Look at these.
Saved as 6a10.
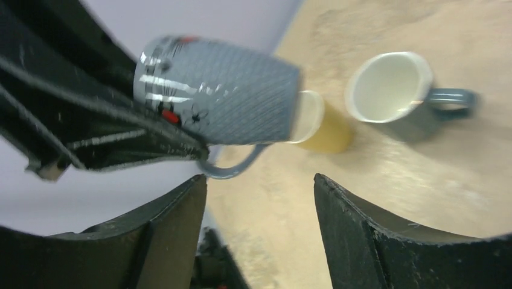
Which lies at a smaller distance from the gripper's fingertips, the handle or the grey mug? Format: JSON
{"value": "grey mug"}
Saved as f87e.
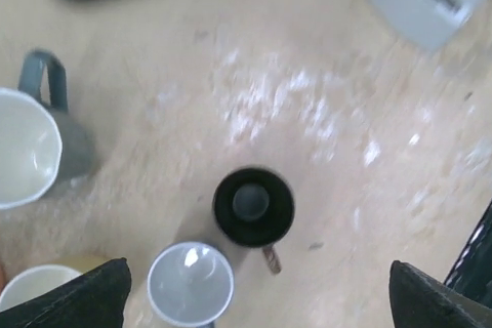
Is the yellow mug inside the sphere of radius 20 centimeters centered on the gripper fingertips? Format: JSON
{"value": false}
